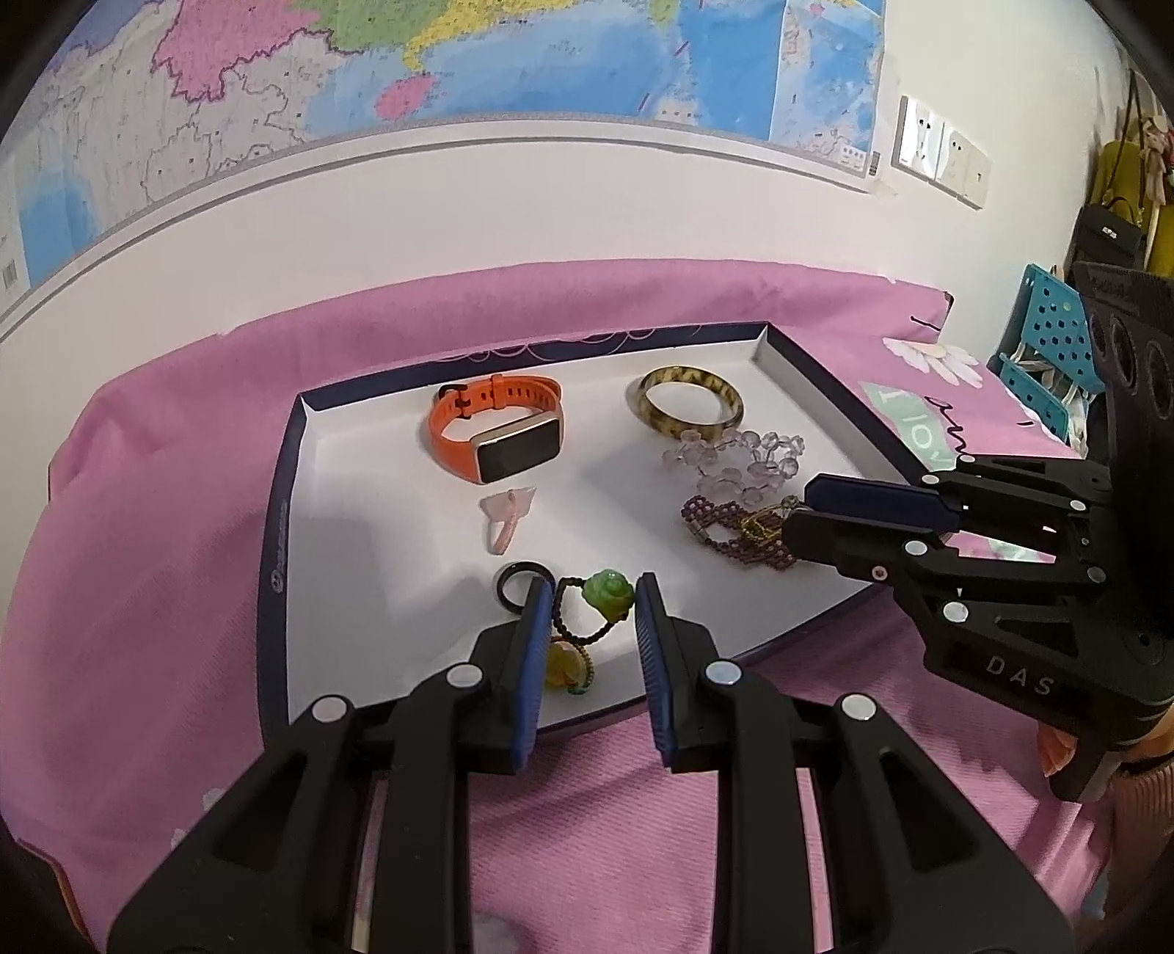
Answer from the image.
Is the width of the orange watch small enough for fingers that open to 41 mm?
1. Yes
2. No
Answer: 2
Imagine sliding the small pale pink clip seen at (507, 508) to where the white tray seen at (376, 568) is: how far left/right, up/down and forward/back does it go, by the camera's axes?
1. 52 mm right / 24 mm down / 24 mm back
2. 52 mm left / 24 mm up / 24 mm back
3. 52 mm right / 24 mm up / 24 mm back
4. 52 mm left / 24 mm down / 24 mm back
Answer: 4
